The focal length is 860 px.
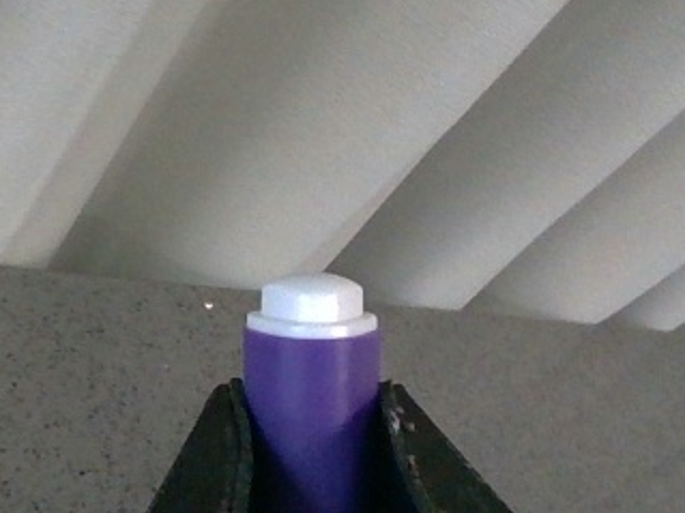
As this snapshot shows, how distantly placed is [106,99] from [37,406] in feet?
0.401

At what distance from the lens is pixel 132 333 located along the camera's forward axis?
0.384 meters

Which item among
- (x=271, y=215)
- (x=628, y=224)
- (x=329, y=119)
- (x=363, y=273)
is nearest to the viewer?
(x=329, y=119)

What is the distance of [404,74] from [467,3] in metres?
0.039

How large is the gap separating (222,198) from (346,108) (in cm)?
8.1

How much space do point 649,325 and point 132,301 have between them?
0.496 meters

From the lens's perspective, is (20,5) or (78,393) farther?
(78,393)

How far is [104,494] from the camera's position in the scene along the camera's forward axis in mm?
316

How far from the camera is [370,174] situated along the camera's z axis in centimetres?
40.6

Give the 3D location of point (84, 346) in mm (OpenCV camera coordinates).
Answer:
(-111, 39, 361)

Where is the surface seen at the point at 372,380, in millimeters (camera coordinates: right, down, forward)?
(3, 13, 92)

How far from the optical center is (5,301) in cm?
35.1

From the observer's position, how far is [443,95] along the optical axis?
378 millimetres

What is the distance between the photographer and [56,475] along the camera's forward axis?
0.308 m

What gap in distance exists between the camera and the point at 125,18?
274 millimetres

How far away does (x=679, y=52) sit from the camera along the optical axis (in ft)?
1.469

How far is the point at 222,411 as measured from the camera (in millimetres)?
90

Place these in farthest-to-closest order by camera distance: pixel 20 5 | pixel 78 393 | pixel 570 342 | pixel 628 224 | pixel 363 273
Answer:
pixel 570 342 > pixel 628 224 > pixel 363 273 > pixel 78 393 > pixel 20 5

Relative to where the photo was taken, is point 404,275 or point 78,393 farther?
point 404,275

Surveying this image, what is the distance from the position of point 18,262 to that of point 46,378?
62 millimetres

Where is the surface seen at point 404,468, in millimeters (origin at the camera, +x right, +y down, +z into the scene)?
(6, 20, 83)

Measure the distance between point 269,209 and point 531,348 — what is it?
10.09 inches

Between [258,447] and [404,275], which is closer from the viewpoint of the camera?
[258,447]
